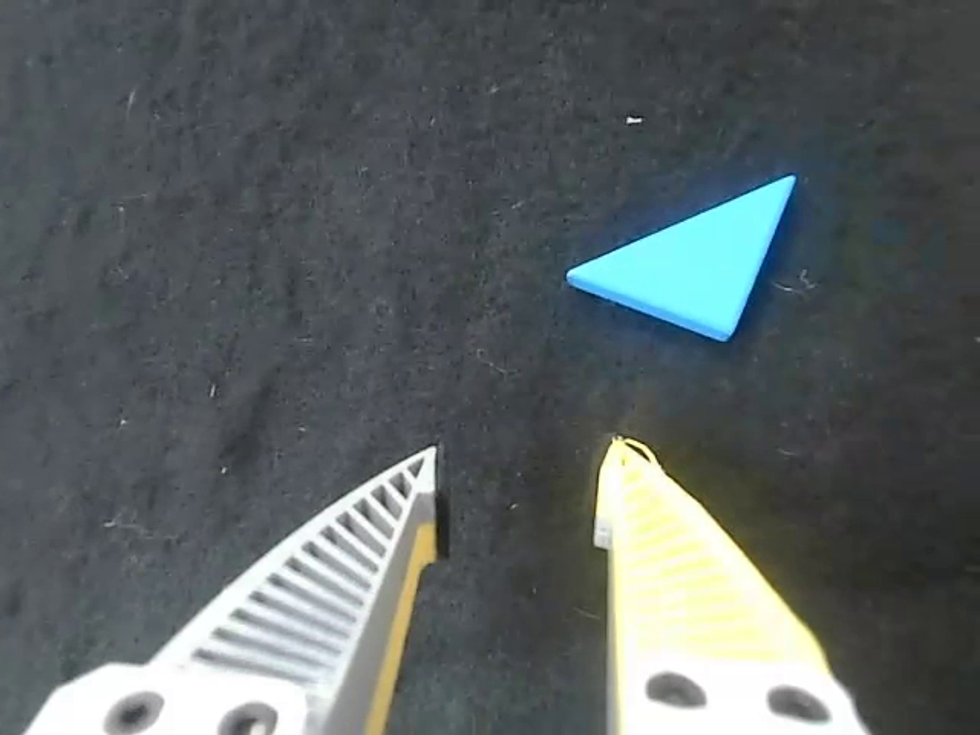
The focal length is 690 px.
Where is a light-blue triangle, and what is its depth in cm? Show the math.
Pixel: (689, 265)
Edges: (678, 223), (728, 338)
Size in pixels = sqrt((728 - 678)^2 + (338 - 223)^2) = 125 px
Actual size: about 2.5 cm
Depth = focal length * actual size / size in pixels = 690 * 2.5 / 125 = 13.8 cm
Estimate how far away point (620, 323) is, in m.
0.14
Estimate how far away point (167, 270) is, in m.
0.17
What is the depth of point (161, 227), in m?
0.17
